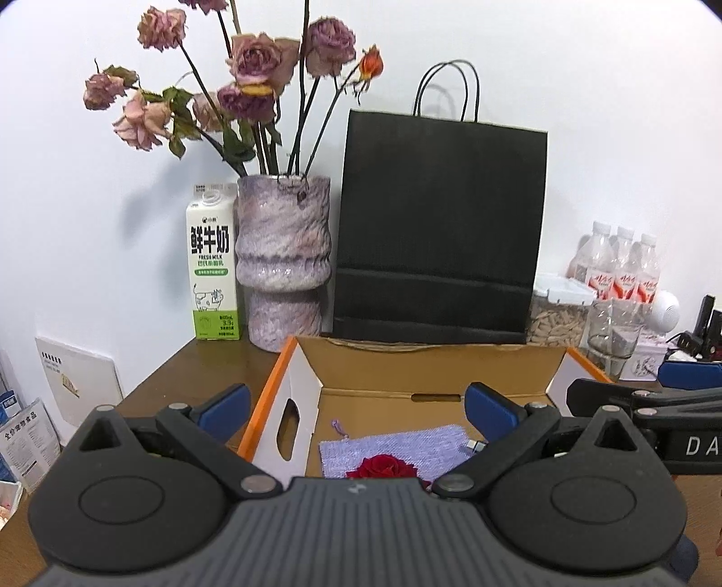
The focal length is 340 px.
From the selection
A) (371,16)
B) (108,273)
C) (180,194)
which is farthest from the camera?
(108,273)

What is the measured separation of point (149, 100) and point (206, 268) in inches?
9.99

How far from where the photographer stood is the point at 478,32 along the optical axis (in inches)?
15.31

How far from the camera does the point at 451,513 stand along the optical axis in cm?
5.0

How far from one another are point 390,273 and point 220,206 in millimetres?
256

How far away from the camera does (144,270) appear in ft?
1.917

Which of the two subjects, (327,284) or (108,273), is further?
(108,273)

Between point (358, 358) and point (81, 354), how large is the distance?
2.684 feet

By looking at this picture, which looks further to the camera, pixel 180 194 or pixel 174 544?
pixel 180 194

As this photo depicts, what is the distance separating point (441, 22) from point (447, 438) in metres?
0.590

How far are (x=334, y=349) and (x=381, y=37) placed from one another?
47.8 cm

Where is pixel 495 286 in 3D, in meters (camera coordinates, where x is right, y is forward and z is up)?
(0.175, 0.406, 0.021)

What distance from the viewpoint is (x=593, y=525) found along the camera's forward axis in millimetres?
38

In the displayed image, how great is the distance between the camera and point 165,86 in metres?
0.463

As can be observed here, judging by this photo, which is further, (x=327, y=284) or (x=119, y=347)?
(x=119, y=347)

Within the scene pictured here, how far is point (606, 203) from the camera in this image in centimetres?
45.2

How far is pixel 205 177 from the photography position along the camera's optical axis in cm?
51.7

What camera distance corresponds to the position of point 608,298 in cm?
44.6

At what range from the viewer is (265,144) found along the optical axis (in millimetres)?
374

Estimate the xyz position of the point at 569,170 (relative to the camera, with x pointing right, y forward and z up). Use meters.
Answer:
(0.349, 0.445, 0.218)

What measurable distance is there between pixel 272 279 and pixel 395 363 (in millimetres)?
184

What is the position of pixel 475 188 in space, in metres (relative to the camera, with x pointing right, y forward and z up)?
(0.143, 0.379, 0.139)

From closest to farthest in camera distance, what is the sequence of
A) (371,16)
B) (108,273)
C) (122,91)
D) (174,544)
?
(174,544) < (122,91) < (371,16) < (108,273)
